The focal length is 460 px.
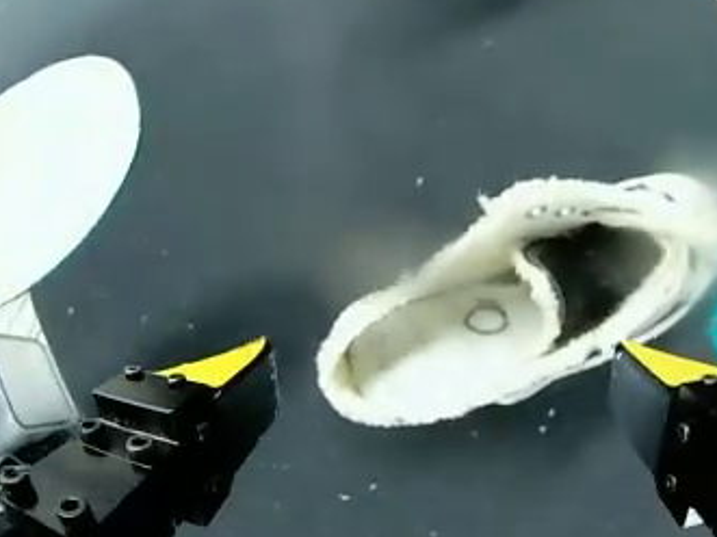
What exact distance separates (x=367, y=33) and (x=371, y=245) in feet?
0.525

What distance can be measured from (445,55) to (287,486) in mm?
309

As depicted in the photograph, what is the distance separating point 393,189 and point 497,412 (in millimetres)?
152

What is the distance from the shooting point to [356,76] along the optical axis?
11.79 inches

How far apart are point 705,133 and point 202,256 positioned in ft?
1.279

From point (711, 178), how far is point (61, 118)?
1.736 ft

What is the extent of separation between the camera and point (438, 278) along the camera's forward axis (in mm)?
216

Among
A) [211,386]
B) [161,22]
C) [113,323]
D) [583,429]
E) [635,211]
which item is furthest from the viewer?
[161,22]

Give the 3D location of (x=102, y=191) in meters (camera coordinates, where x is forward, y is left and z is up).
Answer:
(0.294, 0.189, 0.046)

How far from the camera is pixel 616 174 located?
0.278 meters

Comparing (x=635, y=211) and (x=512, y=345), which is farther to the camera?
(x=512, y=345)

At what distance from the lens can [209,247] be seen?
0.283 meters

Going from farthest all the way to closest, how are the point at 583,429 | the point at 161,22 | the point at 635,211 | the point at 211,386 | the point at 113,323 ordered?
the point at 161,22 → the point at 113,323 → the point at 583,429 → the point at 635,211 → the point at 211,386

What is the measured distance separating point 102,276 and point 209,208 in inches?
3.67

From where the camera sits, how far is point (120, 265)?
0.284 metres

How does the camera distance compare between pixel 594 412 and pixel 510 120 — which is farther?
pixel 510 120

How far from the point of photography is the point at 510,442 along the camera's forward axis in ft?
0.832

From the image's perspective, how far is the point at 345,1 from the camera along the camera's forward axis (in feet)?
1.025

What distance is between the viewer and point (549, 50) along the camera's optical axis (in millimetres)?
297

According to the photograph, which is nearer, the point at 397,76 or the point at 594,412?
the point at 594,412

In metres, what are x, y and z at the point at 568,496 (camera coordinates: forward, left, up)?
(0.245, -0.123, -0.153)

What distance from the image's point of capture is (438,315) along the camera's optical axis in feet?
0.844

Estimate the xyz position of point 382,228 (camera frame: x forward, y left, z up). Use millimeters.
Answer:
(280, -14, 25)
